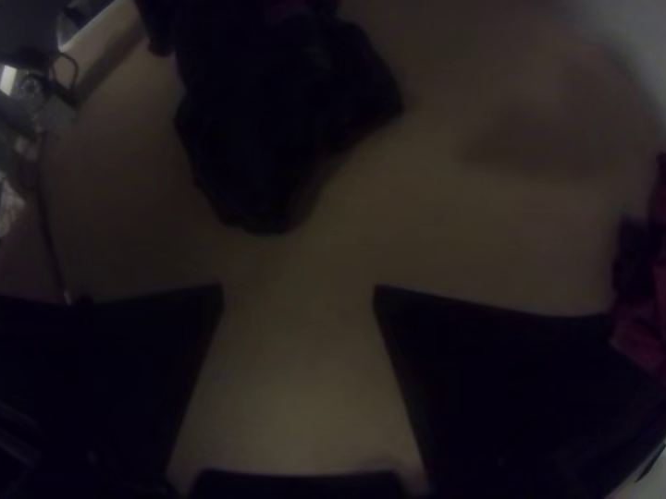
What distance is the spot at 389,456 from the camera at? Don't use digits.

Twenty-two centimetres.

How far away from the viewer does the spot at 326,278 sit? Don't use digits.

Twenty-six centimetres.

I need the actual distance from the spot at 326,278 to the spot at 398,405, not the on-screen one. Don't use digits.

Twelve centimetres.

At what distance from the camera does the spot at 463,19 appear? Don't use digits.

Thirty centimetres.

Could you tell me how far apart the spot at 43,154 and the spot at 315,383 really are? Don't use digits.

Fifty-three centimetres.

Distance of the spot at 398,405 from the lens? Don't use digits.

Twenty-three centimetres.

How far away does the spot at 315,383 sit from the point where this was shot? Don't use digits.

Twenty-four centimetres.

